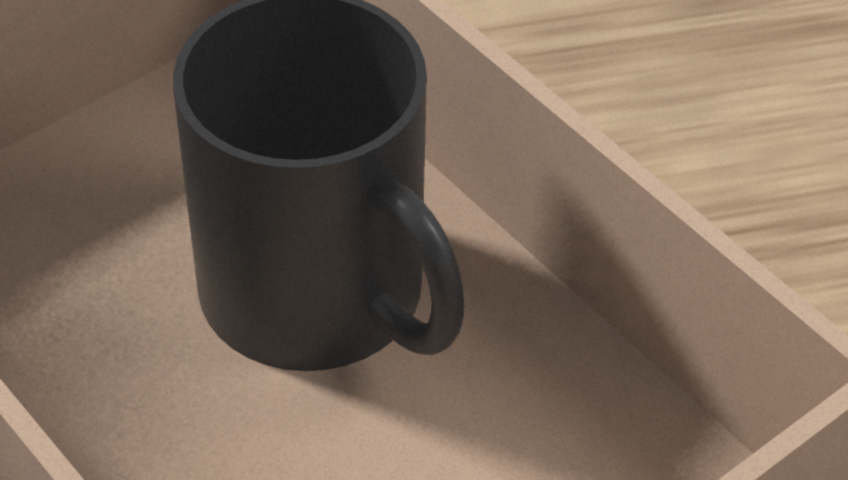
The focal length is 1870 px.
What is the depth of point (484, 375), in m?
0.606
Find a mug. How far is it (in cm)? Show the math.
Position in the image: (320, 222)
Edge pixels: (186, 199), (424, 165)
Size in pixels = √((424 − 186)² + (199 − 165)²) = 240 px
True size ≈ 7.4 cm
Distance = focal length × true size ÷ size in pixels = 1870 × 7.4 ÷ 240 = 57.7 cm
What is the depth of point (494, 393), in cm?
60.1
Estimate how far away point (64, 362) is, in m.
0.606
